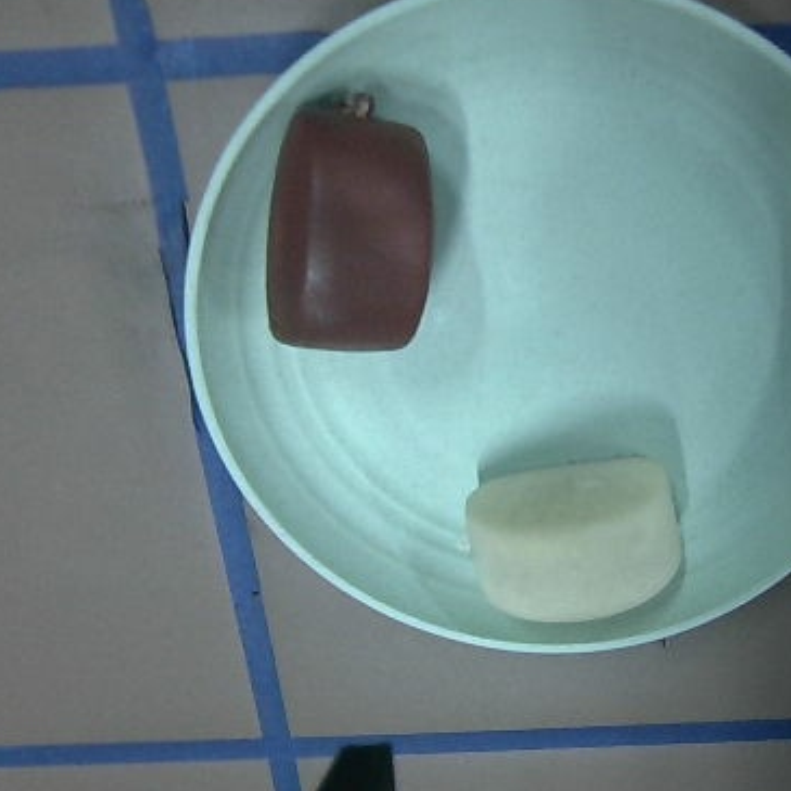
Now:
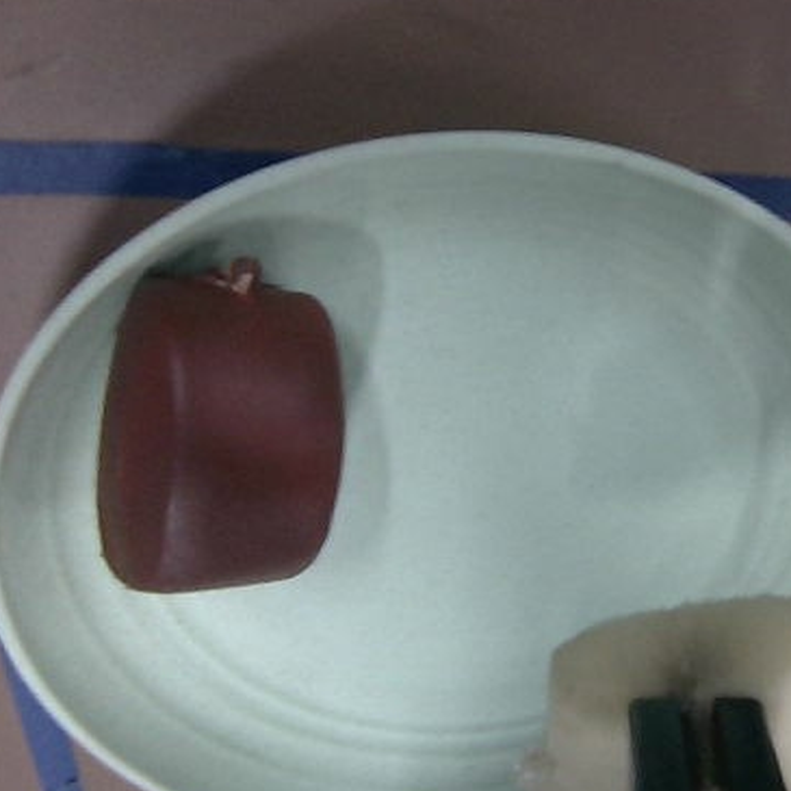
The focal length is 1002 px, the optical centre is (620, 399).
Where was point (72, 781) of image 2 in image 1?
[256, 593]
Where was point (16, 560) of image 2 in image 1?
[213, 349]
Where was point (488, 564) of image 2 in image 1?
[567, 381]
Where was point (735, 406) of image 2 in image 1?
[755, 226]
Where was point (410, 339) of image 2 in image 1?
[491, 176]
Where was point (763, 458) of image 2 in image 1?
[786, 275]
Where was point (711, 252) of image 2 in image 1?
[712, 82]
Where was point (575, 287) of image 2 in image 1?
[612, 125]
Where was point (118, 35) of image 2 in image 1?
out of view
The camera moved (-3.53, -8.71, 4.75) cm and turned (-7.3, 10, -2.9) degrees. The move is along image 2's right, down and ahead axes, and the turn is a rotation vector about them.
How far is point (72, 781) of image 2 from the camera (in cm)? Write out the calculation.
Same point in image 1: (256, 593)
Lens distortion: small
Corrected for the turn = (256, 593) rotated by (7.3, -10, 2.9) degrees = (43, 449)
Disparity in y = 449 - 781 = -332 px
Pixels from centre = 449 - 399 = 50 px
Depth = (focal length × move down - pixels from centre × move ahead) / disparity = (1002 × (-8.71) - 50 × 4.75) / (-332) = (-8727.42 - 237.5) / (-332) = -8964.92 / (-332) = 27.0 cm
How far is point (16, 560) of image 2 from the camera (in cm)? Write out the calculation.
Same point in image 1: (213, 349)
Lens distortion: small
Corrected for the turn = (213, 349) rotated by (7.3, -10, 2.9) degrees = (-11, 180)
Disparity in y = 180 - 560 = -380 px
Pixels from centre = 180 - 399 = -219 px
Depth = (focal length × move down - pixels from centre × move ahead) / disparity = (1002 × (-8.71) - (-219) × 4.75) / (-380) = (-8727.42 - (-1040.25)) / (-380) = -7687.17 / (-380) = 20.2 cm
